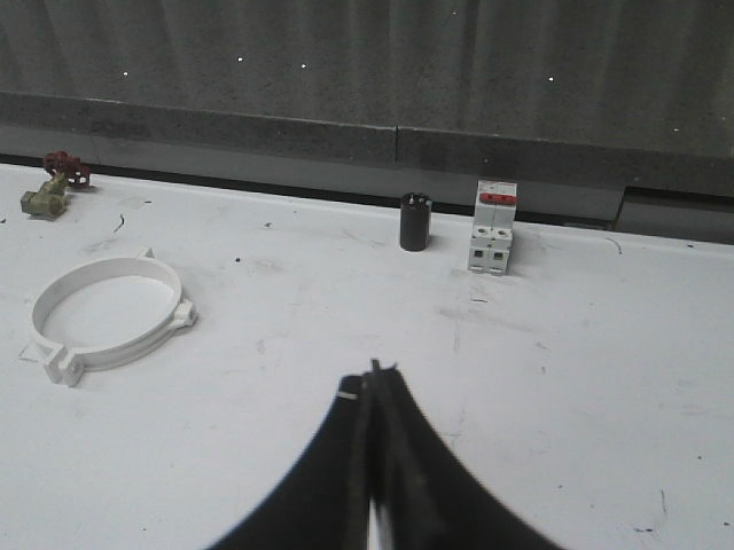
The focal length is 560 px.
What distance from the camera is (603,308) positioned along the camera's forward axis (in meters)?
0.49

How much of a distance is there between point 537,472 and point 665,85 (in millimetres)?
485

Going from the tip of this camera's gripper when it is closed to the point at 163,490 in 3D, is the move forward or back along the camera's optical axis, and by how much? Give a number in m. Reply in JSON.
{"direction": "forward", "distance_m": 0.245}

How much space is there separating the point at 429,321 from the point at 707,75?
473 mm

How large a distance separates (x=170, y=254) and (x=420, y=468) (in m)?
0.52

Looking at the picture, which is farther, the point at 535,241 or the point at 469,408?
the point at 535,241

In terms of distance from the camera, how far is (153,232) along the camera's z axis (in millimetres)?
588

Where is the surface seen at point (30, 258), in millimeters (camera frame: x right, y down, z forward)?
(-323, -3, 553)

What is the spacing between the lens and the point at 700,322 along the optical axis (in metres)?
0.48

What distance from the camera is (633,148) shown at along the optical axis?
20.43 inches

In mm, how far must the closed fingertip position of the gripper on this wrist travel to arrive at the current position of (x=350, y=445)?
33

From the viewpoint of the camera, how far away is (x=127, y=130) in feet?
2.07

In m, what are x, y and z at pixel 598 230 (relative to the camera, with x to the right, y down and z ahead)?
(0.241, -0.032, 0.584)

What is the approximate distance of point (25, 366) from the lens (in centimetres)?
44.5

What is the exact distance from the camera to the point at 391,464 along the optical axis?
80 millimetres

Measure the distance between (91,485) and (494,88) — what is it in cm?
53.9

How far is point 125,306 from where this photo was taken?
1.636 ft

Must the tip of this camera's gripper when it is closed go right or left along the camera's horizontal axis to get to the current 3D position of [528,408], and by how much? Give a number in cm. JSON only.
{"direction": "right", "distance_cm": 11.6}

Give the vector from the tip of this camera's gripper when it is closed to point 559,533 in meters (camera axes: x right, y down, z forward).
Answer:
(0.113, 0.130, 0.222)

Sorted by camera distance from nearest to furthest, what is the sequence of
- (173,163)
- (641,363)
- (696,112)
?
(641,363), (696,112), (173,163)

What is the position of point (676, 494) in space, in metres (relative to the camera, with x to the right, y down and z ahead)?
(0.196, 0.146, 0.357)

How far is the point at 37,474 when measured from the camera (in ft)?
1.21

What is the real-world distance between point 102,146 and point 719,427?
660mm

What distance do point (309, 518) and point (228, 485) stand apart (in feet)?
1.07

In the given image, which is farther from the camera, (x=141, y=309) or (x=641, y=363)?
(x=141, y=309)

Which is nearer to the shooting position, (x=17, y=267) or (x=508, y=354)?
(x=508, y=354)

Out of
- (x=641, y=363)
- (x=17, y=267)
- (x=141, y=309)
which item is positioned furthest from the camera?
(x=17, y=267)
